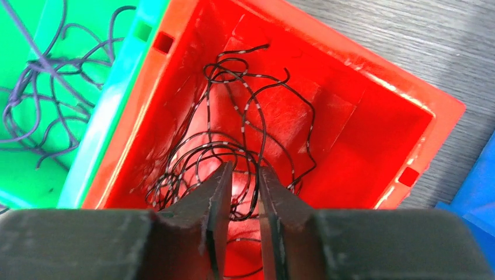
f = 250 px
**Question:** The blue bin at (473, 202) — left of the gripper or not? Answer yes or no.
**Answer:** No.

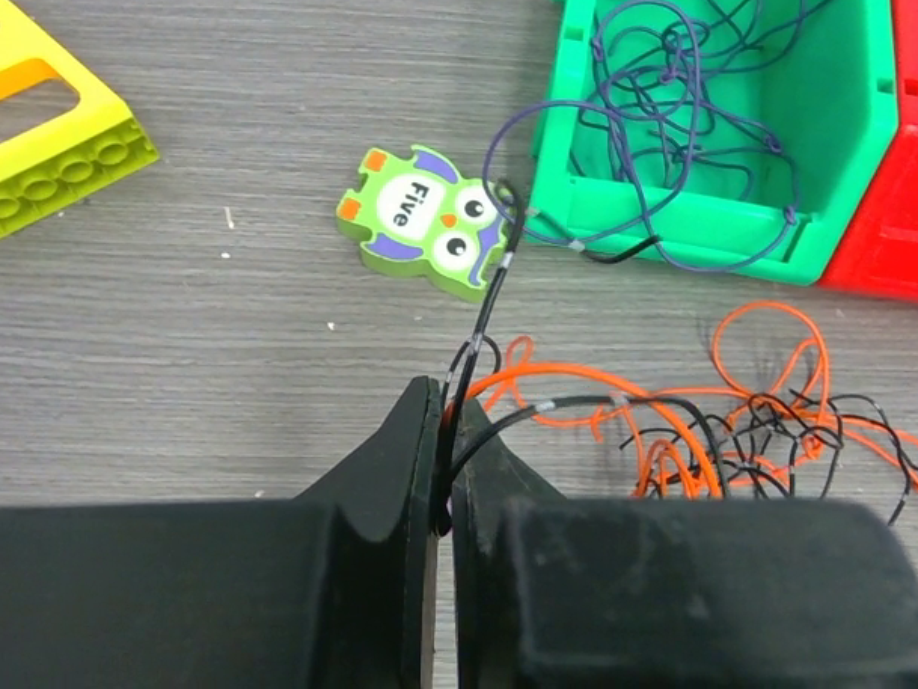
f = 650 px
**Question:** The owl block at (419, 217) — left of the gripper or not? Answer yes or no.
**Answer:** Yes.

